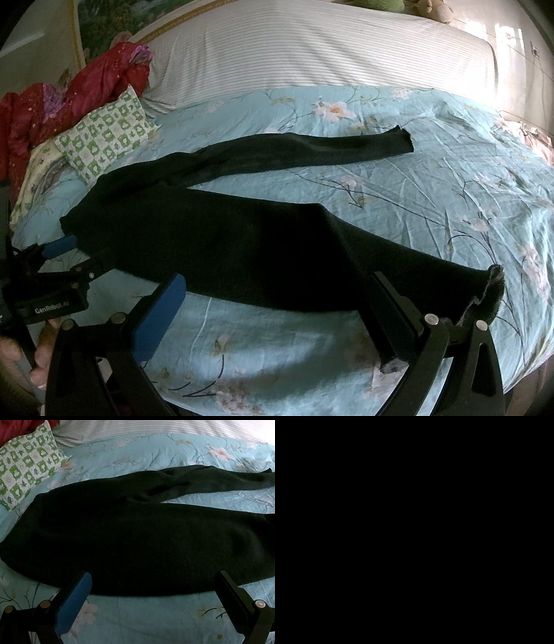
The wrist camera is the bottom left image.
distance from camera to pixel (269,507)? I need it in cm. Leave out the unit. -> 22.7
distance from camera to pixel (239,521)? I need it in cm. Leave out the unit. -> 20.5
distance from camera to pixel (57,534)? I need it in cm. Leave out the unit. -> 22.4
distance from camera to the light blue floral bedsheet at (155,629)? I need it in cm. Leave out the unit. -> 12.6
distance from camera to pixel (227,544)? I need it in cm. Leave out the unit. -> 18.2
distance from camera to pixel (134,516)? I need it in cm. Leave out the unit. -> 23.5
